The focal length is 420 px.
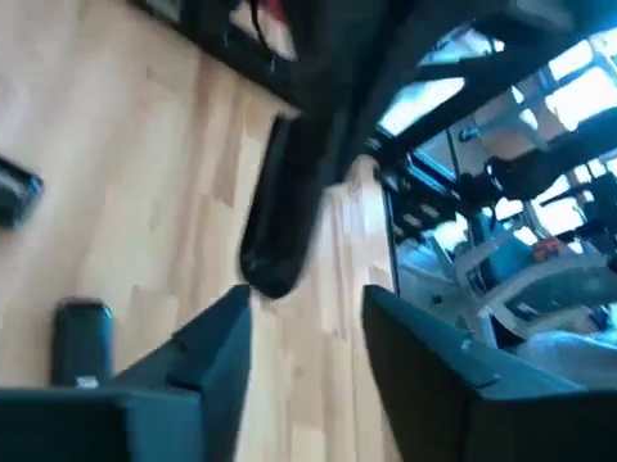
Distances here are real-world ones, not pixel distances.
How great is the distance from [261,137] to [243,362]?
52.2 centimetres

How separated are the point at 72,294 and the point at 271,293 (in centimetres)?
23.6

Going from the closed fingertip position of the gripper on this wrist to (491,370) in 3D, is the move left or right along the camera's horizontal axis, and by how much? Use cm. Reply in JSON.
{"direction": "right", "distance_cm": 2.7}

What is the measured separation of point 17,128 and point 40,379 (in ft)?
0.69

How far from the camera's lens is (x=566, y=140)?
807 mm

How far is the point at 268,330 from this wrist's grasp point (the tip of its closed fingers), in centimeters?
35.4

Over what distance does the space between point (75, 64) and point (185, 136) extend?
134 mm

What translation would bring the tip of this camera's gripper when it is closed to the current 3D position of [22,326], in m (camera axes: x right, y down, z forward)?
(-0.207, 0.049, 0.172)

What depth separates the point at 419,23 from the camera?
0.460ft

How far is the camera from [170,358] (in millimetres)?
64

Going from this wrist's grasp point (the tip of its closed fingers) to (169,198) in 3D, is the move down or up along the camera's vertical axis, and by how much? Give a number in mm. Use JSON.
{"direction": "up", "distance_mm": 54}

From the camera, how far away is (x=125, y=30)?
47.8 cm

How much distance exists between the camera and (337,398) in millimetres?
486

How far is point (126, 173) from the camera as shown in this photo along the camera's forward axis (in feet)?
1.31

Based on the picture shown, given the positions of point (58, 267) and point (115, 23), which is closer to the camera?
point (58, 267)

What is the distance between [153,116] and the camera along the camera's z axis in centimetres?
45.5

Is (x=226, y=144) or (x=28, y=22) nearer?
(x=28, y=22)

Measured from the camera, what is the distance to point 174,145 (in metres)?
0.46

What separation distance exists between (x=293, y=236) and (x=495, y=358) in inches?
3.69

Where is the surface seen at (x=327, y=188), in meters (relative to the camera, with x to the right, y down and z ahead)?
(0.006, -0.016, 0.154)

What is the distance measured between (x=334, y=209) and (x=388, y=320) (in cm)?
55.9

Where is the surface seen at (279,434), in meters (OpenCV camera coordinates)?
(-0.029, 0.201, 0.407)

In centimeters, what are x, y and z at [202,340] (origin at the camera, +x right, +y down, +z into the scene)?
(-1.9, 1.9, 7.1)

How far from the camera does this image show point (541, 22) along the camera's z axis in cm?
18.4

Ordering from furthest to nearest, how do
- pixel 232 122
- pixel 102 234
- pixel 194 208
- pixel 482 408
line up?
1. pixel 232 122
2. pixel 194 208
3. pixel 102 234
4. pixel 482 408

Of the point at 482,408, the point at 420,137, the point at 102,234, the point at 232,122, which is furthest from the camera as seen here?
the point at 420,137
